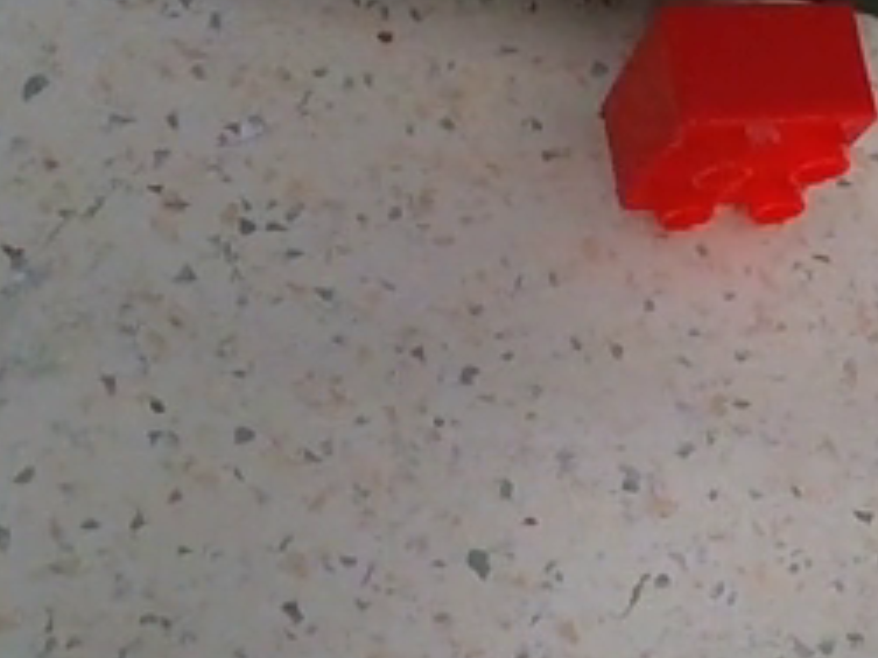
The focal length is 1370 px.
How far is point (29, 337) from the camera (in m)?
0.193
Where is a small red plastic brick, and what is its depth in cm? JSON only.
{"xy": [743, 110], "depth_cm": 19.6}
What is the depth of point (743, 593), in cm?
21.1
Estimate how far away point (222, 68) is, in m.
0.210
